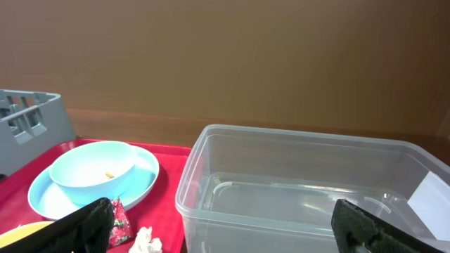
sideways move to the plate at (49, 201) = left: 25.4 centimeters
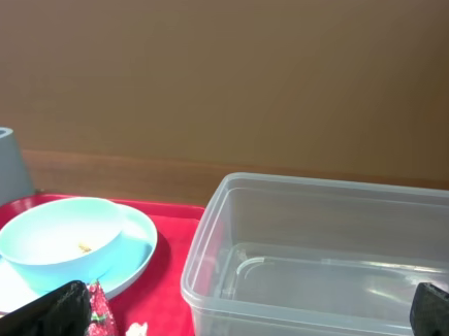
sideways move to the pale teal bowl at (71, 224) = left: 21.9 centimeters
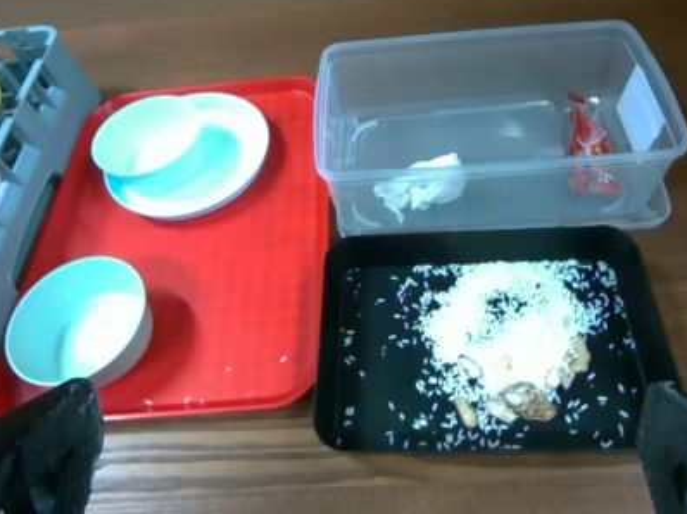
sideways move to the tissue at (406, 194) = right: 3.0 centimeters
